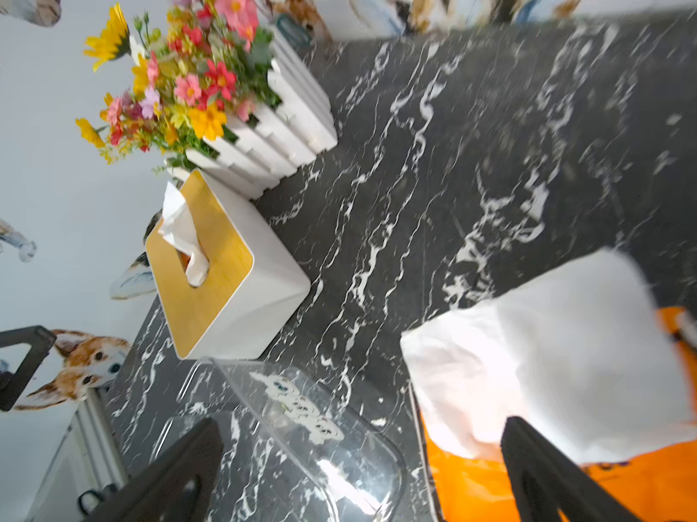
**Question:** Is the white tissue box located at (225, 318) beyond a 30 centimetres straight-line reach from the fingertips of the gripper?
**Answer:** no

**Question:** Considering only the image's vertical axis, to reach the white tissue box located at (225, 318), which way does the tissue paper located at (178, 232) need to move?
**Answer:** down

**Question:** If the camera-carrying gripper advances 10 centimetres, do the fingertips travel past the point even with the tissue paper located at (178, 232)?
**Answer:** no

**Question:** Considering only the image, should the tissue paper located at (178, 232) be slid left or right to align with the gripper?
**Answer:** right

